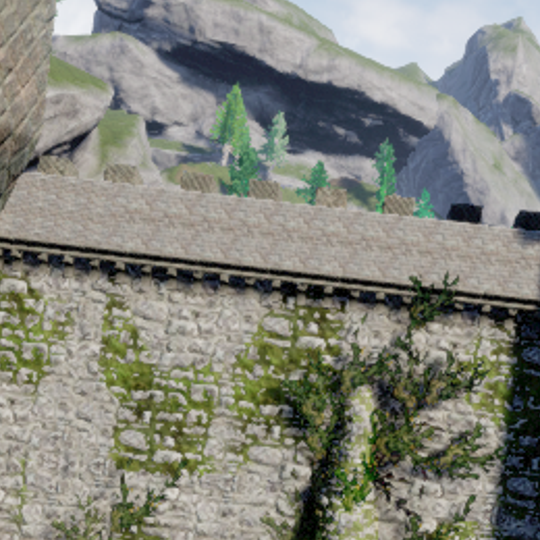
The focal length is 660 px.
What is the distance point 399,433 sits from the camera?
24989 mm

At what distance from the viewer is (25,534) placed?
2768 cm

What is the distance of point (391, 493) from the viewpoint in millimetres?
25548

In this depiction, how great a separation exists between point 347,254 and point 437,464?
28.8ft

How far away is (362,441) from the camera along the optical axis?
25020 mm

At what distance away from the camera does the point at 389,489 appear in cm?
2521

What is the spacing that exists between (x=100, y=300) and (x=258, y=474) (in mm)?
9076

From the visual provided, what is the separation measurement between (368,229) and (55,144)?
51.9 metres

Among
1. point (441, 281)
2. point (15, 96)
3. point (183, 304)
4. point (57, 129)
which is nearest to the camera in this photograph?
point (15, 96)

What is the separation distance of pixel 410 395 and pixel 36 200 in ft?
52.4

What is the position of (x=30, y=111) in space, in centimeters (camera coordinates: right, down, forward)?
(-159, -110, 473)

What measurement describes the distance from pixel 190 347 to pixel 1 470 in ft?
28.7

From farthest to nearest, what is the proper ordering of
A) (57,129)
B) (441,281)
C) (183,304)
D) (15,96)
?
(57,129) → (183,304) → (441,281) → (15,96)

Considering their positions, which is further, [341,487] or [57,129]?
[57,129]

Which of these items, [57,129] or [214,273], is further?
[57,129]

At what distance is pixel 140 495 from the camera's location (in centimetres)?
2697

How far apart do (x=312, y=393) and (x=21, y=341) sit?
11456mm

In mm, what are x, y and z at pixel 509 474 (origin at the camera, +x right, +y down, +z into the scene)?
(9293, 7794, 24847)

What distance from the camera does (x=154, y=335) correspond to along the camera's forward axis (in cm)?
2661

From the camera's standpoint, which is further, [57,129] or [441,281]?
[57,129]

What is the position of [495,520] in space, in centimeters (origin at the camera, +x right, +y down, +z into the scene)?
(875, 954, 2501)

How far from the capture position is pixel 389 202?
2874 centimetres

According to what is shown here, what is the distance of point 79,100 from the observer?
7050 centimetres
